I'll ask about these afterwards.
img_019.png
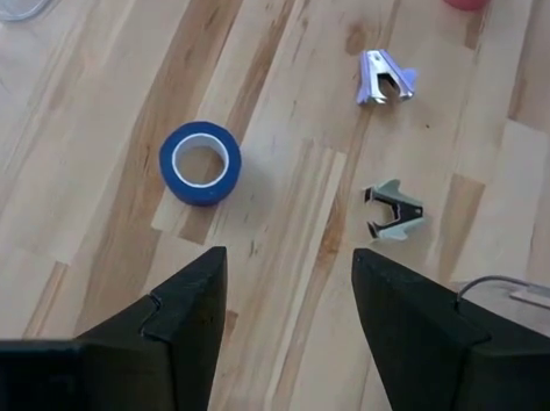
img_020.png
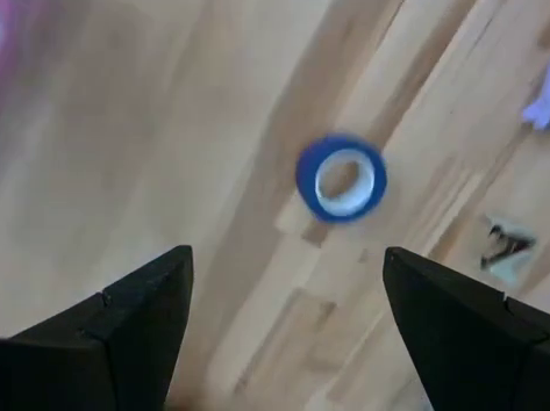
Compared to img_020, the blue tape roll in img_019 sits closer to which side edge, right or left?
left
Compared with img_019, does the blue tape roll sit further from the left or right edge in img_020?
left
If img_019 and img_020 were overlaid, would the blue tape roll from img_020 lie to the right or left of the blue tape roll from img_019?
right
